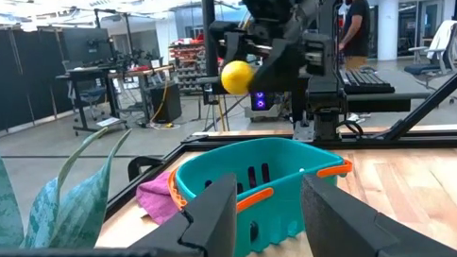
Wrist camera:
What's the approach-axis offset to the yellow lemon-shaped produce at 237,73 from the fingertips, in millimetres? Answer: approx. 267 mm
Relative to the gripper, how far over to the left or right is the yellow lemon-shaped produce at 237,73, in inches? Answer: left by 0.6 in
